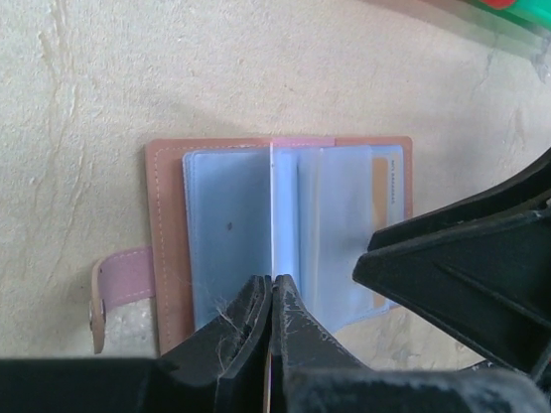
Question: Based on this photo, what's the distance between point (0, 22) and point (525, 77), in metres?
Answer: 0.355

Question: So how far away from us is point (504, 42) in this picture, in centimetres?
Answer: 31.5

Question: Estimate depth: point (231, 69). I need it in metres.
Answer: 0.190

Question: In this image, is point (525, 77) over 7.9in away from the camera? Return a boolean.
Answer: true

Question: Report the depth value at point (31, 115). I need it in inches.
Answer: 5.8

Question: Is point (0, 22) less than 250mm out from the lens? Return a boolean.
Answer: true

